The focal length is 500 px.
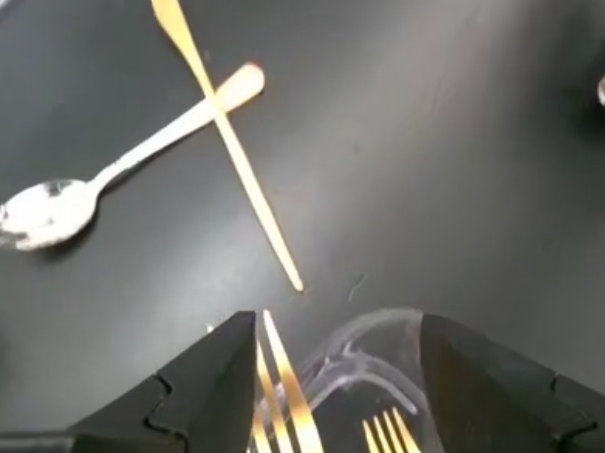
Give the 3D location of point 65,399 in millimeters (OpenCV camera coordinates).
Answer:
(-120, 87, 246)

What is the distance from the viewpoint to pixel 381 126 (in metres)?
0.30

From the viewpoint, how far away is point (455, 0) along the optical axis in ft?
1.08

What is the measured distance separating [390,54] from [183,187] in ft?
0.50

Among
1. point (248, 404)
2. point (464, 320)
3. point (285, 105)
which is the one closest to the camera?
point (248, 404)

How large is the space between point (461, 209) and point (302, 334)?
0.374ft

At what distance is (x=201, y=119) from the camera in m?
0.29

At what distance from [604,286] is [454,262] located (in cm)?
8.3

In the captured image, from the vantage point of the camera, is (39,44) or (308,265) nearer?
(308,265)

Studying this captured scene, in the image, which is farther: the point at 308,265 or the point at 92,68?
the point at 92,68

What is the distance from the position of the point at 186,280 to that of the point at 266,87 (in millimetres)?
126

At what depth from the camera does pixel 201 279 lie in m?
0.27

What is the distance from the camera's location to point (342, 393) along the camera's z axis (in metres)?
0.25

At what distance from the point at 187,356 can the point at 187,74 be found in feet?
0.84

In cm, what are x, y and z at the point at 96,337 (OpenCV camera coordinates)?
(-10.7, 5.8, 25.6)

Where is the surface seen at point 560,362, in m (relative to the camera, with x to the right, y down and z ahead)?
(0.135, 0.071, 0.260)

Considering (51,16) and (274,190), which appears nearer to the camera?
(274,190)

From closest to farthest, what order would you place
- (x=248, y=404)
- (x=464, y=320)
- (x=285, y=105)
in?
1. (x=248, y=404)
2. (x=464, y=320)
3. (x=285, y=105)

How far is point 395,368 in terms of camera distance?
256 millimetres

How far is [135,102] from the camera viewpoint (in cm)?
29.9

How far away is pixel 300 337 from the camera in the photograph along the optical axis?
10.22 inches

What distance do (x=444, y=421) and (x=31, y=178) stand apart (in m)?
0.27

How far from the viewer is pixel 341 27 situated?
12.64 inches
